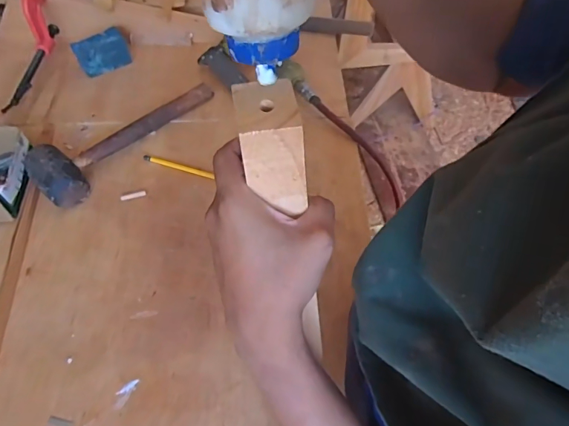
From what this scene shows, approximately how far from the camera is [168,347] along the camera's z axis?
1.741 ft

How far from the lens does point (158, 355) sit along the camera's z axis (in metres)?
0.53

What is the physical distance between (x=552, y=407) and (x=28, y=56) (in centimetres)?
96.5

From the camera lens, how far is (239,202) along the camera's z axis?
27.6cm

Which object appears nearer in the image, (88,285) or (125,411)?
(125,411)

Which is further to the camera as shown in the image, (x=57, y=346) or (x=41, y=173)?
(x=41, y=173)

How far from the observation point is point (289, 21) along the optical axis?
0.20m

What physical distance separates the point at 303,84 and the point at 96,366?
548 mm

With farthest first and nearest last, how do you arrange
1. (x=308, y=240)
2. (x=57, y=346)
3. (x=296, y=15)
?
1. (x=57, y=346)
2. (x=308, y=240)
3. (x=296, y=15)

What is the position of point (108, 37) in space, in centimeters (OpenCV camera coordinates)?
(-33.3, -33.3, 78.3)

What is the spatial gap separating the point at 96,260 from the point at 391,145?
1398 millimetres

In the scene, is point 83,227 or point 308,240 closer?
point 308,240

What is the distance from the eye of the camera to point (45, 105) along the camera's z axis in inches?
29.39

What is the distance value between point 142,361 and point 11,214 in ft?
0.99

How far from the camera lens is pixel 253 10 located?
0.20 meters

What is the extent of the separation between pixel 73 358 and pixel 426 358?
0.46m

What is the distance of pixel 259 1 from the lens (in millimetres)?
194

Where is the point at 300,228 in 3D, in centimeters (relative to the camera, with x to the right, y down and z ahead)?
(1.1, 1.1, 28.6)

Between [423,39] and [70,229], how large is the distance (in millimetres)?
536

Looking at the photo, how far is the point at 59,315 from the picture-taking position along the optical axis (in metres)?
0.55

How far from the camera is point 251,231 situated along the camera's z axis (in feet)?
0.90

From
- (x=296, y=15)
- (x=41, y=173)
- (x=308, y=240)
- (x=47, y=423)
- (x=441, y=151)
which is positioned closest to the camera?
(x=296, y=15)

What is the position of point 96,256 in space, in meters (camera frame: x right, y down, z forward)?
(-0.271, 0.062, 0.595)
